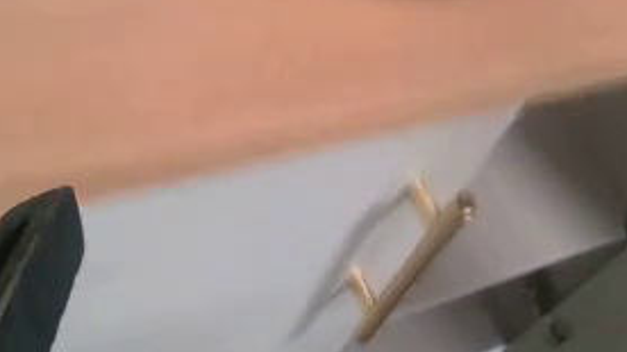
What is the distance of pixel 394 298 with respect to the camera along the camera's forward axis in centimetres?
40.7

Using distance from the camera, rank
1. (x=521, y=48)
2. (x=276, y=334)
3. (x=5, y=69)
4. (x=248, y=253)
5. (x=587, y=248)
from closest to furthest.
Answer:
(x=5, y=69) → (x=521, y=48) → (x=248, y=253) → (x=276, y=334) → (x=587, y=248)

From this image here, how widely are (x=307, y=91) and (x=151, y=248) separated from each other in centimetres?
11.4

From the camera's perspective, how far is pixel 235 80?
20.9 centimetres

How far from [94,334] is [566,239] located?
52.1 cm

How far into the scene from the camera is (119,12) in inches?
8.36

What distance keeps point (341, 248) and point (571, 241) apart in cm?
41.8

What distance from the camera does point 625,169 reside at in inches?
30.02

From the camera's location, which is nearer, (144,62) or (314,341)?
(144,62)

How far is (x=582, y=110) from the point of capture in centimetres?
80.0

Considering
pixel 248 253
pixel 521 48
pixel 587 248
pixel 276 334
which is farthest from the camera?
pixel 587 248

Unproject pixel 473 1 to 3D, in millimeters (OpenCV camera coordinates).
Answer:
(57, -61, 268)

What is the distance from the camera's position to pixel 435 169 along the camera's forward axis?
0.355 meters

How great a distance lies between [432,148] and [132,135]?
0.588ft

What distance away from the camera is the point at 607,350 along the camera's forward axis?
2.720ft

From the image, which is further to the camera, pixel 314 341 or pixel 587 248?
pixel 587 248

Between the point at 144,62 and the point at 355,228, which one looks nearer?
the point at 144,62

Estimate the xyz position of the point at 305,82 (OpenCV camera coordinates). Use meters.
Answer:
(-0.002, -0.026, 0.217)

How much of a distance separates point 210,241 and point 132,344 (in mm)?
94

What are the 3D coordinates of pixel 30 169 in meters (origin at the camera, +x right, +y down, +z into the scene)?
(-0.065, -0.001, 0.171)

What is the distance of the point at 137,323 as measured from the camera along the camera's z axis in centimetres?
35.1

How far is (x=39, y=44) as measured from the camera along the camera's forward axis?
19.6cm

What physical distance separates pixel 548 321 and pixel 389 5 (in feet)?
2.380
